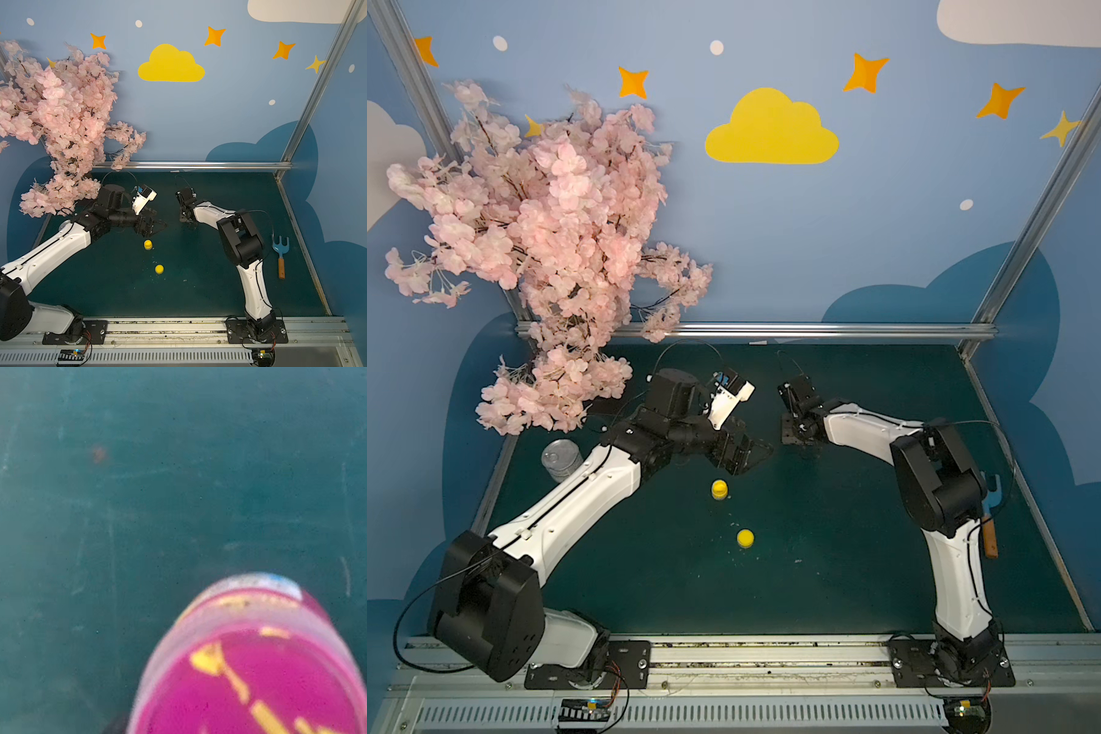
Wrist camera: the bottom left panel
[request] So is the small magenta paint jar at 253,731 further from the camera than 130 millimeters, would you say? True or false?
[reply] False.
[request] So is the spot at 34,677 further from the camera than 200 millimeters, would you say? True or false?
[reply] False.
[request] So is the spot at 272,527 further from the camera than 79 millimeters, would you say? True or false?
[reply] True.
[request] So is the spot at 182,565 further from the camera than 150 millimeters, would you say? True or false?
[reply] False.
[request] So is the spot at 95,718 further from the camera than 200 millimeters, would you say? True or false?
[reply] False.
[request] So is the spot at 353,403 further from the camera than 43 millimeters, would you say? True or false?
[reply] True.
